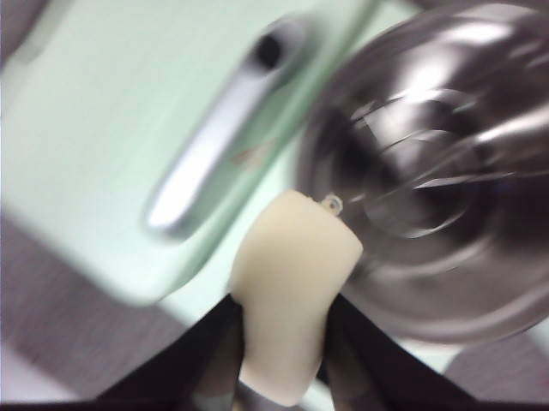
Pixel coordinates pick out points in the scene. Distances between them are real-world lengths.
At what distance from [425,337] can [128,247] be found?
0.600 feet

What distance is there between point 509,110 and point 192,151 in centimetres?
17.0

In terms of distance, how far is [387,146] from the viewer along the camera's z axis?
0.722 feet

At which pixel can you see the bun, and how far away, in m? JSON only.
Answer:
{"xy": [292, 300], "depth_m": 0.102}

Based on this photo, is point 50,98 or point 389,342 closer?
point 389,342

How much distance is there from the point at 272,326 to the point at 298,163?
0.100 m

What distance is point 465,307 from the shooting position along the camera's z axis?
19.6 cm

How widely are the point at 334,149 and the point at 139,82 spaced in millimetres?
130

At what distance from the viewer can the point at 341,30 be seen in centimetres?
22.7

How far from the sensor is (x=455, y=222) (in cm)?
22.6

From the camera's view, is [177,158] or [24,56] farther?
[24,56]

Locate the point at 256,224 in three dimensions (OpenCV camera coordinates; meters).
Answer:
(-0.007, 0.006, 0.111)

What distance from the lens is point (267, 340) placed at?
103 mm

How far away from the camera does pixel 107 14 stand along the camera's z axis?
242mm

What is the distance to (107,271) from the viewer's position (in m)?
0.254

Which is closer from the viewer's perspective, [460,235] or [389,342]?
[389,342]

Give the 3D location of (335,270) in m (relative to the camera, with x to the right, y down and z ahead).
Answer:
(0.015, 0.018, 0.104)

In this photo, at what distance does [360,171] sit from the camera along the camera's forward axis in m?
0.219
